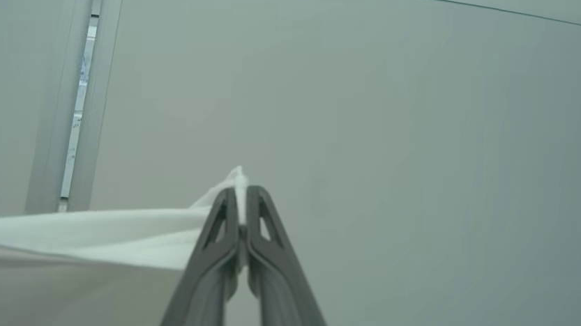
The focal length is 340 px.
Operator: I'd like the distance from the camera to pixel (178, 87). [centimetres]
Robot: It's about 46.2 cm away.
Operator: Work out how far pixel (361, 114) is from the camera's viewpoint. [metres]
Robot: Its depth is about 0.522 m.
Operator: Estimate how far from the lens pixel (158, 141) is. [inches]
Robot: Around 17.7 in.
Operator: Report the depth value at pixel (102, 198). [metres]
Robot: Around 0.425 m.
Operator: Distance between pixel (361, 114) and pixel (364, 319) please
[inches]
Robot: It comes to 11.4 in.
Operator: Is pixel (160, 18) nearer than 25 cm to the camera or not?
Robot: no
